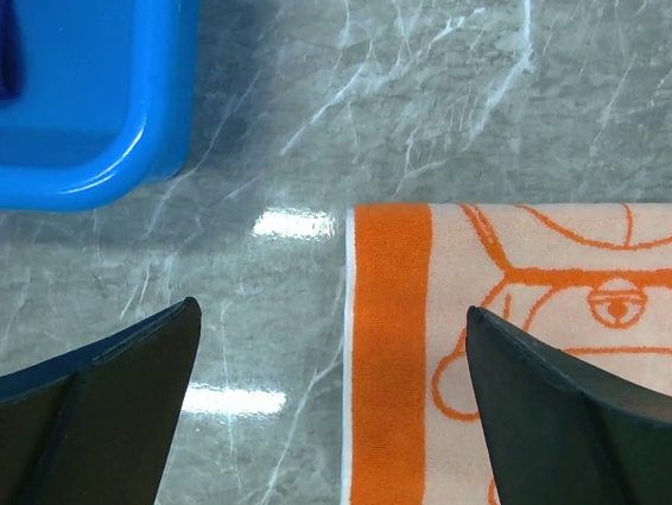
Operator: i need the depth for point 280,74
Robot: About 31.1 cm.
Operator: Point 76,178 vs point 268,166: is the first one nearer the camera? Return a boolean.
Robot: true
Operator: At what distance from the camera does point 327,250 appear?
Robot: 30.7 cm or so.
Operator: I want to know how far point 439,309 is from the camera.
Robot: 29.5 cm from the camera.
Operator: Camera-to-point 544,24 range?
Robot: That's 31.1 cm.
